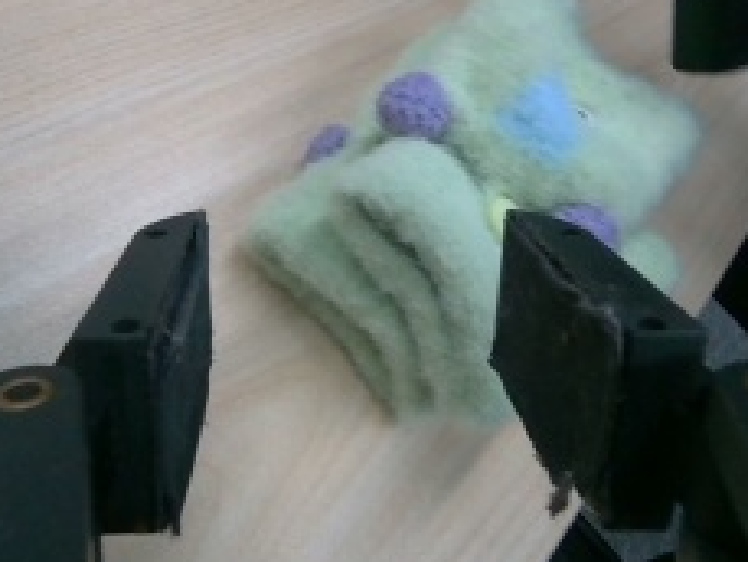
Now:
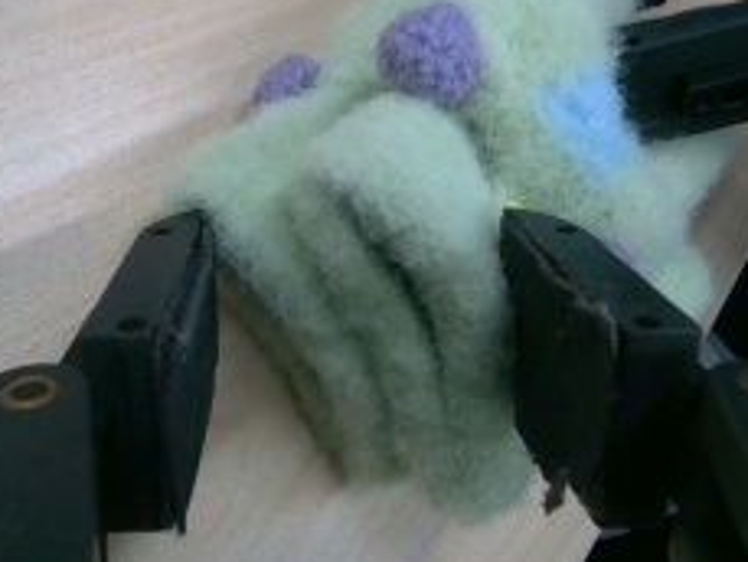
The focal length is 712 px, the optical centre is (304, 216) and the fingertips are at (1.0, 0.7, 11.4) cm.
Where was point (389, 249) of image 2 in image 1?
[396, 232]
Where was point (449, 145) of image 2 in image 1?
[440, 163]
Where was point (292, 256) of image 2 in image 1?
[335, 257]
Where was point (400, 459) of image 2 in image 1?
[430, 382]
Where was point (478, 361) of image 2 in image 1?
[474, 309]
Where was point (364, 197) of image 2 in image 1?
[369, 198]
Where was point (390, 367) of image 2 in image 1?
[414, 314]
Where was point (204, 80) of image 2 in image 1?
[270, 145]
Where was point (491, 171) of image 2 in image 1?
[479, 178]
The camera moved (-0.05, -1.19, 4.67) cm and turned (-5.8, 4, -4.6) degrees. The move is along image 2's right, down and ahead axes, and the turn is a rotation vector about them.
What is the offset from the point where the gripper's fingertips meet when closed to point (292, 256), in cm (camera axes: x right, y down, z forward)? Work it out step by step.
Same point in image 1: (335, 257)
Lens distortion: small
Corrected for the turn = (335, 257) rotated by (5.8, -4, 4.6) degrees = (285, 185)
Shift in y = 185 - 256 = -71 px
Pixels from centre = 185 - 216 = -31 px
Depth = (focal length * move down - pixels from centre * move ahead) / shift = (712 * (-1.19) - (-31) * 4.67) / (-71) = (-847.28 - (-144.77)) / (-71) = -702.51 / (-71) = 9.9 cm
Right of the camera = (x - centre x) * depth / focal length = (292 - 304) * 9.9 / 712 = -0.2 cm
Down from the camera = (y - centre y) * depth / focal length = (256 - 216) * 9.9 / 712 = 0.6 cm
From the fingertips = (right, down, depth) - fingertips = (-0.2, 0.6, 9.9) - (1.0, 0.7, 11.4) = (-1.2, -0.1, -1.5) cm
Between the fingers? yes
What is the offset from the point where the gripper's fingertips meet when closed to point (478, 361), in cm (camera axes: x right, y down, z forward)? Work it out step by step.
Same point in image 1: (474, 309)
Lens distortion: small
Corrected for the turn = (474, 309) rotated by (5.8, -4, 4.6) degrees = (416, 247)
Shift in y = 247 - 361 = -114 px
Pixels from centre = 247 - 216 = 31 px
Depth = (focal length * move down - pixels from centre * move ahead) / shift = (712 * (-1.19) - 31 * 4.67) / (-114) = (-847.28 - 144.77) / (-114) = -992.05 / (-114) = 8.7 cm
Right of the camera = (x - centre x) * depth / focal length = (478 - 304) * 8.7 / 712 = 2.1 cm
Down from the camera = (y - centre y) * depth / focal length = (361 - 216) * 8.7 / 712 = 1.8 cm
From the fingertips = (right, down, depth) - fingertips = (2.1, 1.8, 8.7) - (1.0, 0.7, 11.4) = (1.1, 1.1, -2.7) cm
Between the fingers? maybe
